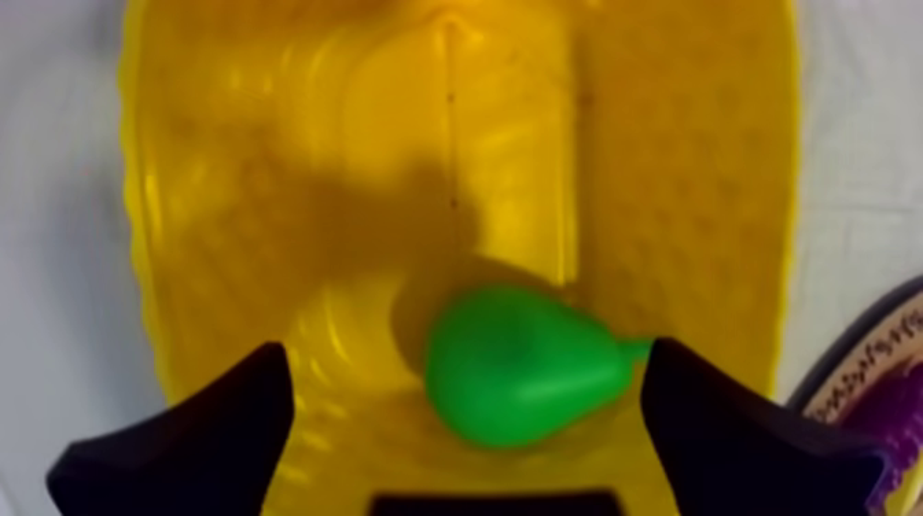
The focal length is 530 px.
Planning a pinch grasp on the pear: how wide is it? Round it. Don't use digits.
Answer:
Seven centimetres
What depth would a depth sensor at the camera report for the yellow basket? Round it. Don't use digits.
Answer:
Nineteen centimetres
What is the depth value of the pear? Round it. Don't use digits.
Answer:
Nineteen centimetres
